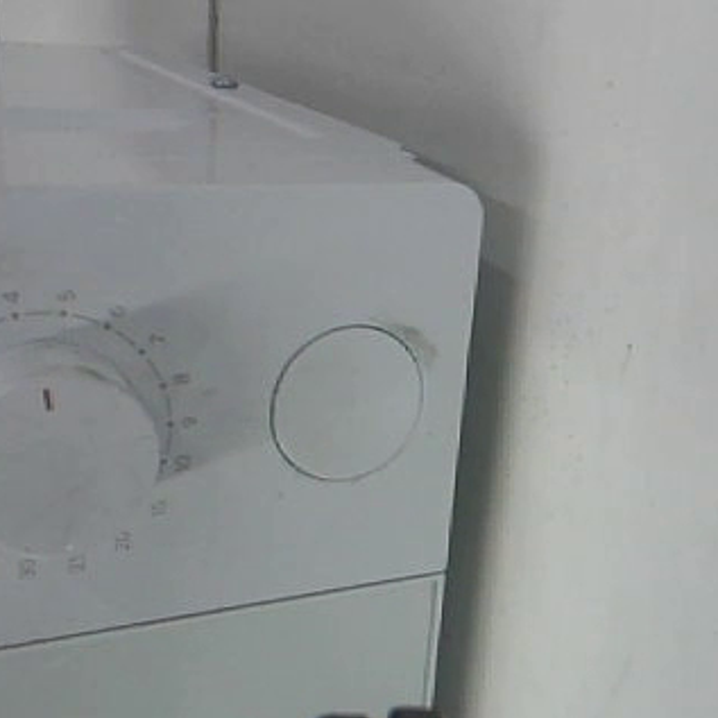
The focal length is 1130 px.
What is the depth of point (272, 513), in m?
0.25
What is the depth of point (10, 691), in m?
0.24
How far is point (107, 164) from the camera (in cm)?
22.4
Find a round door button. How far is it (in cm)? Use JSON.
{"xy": [349, 406], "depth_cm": 24.3}
